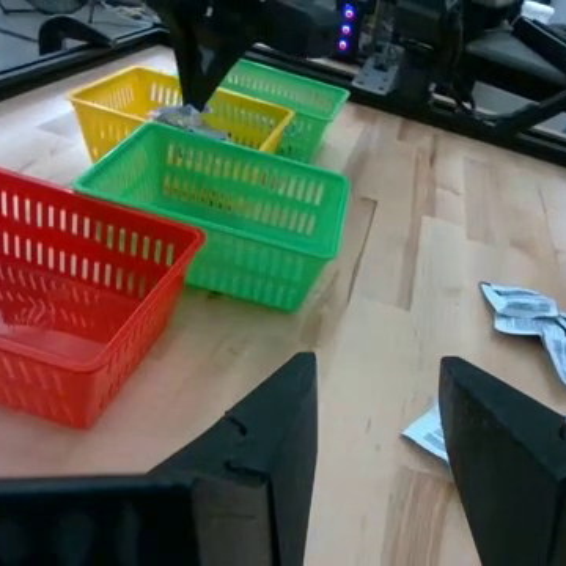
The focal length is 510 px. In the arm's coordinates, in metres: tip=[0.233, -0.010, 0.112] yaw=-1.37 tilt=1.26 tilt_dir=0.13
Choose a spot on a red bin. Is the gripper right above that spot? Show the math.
Red bin: at (3, 283)
Going straight down, the gripper lands: below the picture
Error right in the picture ≈ -0.182 m
Error up in the picture ≈ 0.162 m
Picture right, in the arm's axes = (cos(yaw), sin(yaw)) = (cos(-1.37), sin(-1.37)) = (0.199, -0.980)
Picture up, in the arm's axes = (-sin(yaw), cos(yaw)) = (0.980, 0.199)
Move = error right · picture right + error up · picture up = -0.182 · (0.199, -0.980) + 0.162 · (0.980, 0.199) = (0.123, 0.211) m
Goal = tip + move = (0.233, -0.010) + (0.123, 0.211) = (0.356, 0.201) m
Distance to move = √(0.123² + 0.211²) = 0.244 m
Lined up (within 0.02 m)? 0.244 ≥ 0.02, so no
